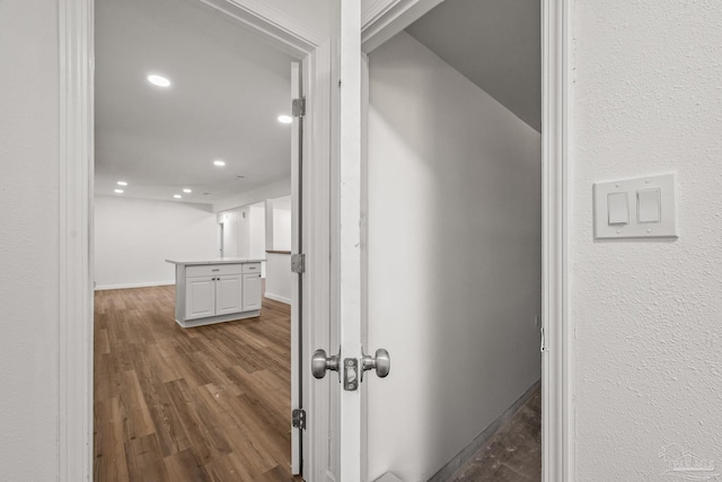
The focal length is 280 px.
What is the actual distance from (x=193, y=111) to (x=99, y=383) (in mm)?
2517

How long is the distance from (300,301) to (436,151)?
109 centimetres

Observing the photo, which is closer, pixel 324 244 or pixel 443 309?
pixel 324 244

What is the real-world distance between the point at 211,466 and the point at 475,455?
1.53 metres

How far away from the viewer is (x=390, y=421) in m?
1.35

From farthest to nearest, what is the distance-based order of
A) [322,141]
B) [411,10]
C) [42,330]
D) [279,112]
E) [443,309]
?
1. [279,112]
2. [443,309]
3. [322,141]
4. [411,10]
5. [42,330]

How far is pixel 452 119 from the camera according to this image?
167cm

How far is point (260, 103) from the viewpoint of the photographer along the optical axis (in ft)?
8.30

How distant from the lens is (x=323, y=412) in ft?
4.13

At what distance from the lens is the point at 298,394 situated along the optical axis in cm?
138

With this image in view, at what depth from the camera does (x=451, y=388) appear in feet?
5.30

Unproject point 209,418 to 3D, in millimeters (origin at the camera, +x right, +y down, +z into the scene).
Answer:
(-1019, 1189, 1878)

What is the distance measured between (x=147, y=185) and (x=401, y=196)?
6.85m

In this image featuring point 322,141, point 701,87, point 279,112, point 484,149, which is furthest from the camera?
point 279,112

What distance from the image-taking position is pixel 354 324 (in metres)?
0.51

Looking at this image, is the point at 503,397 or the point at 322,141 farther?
the point at 503,397

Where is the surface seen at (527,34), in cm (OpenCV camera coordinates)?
(83, -103, 139)

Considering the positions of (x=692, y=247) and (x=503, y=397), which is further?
(x=503, y=397)

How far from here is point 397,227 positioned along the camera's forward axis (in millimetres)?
1393

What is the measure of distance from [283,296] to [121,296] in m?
3.84

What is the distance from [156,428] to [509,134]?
323 centimetres

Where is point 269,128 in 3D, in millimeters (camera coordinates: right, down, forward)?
(-1019, -1251, 3102)

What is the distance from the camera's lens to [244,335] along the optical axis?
142 inches
